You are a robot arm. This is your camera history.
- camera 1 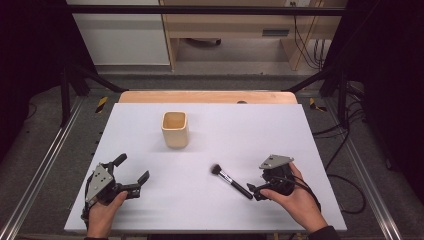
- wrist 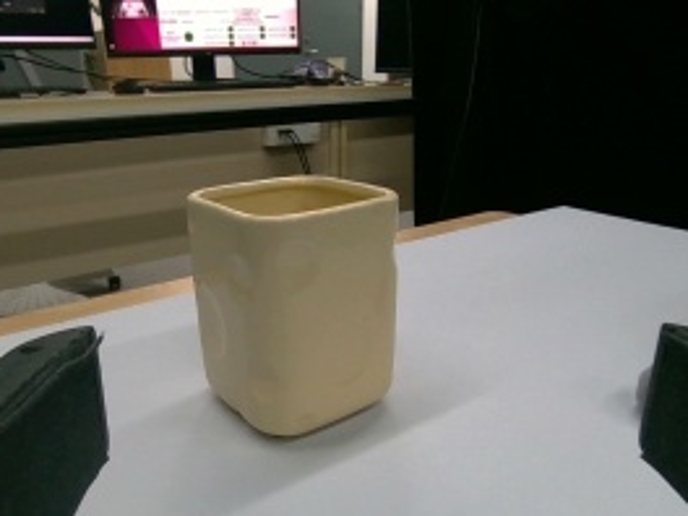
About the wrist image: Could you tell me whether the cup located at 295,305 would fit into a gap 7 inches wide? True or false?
true
